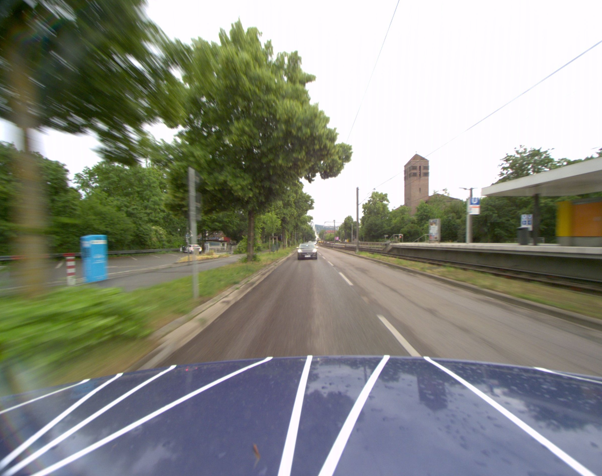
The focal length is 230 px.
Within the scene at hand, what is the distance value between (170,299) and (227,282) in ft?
7.69

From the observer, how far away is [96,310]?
3218 millimetres

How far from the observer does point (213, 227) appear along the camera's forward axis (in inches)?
1745

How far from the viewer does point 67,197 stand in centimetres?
2124

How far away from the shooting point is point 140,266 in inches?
749

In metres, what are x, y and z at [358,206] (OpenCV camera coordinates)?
(6.52, -3.48, 25.25)

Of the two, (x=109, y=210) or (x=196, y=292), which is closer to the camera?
(x=196, y=292)

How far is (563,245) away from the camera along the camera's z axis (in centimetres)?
956

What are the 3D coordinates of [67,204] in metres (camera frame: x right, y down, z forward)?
(-19.56, -2.77, 20.07)

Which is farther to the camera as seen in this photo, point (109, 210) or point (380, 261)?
point (109, 210)

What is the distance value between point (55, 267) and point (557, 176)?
97.4 feet

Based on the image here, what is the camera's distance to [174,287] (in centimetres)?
742

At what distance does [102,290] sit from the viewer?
25.5ft

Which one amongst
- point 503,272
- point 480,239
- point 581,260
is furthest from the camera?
point 480,239

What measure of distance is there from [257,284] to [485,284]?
772 centimetres

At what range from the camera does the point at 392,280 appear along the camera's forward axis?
9140 millimetres

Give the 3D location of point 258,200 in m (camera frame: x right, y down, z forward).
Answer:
(-2.22, -2.01, 12.34)

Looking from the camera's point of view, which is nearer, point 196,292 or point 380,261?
point 196,292

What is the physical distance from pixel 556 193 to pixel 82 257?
3592 centimetres

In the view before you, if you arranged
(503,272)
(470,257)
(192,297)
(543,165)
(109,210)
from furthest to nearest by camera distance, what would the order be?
(543,165) → (109,210) → (470,257) → (503,272) → (192,297)

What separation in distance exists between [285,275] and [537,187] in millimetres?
11292

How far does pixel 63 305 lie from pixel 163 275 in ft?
26.9

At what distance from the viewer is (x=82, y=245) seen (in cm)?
2356
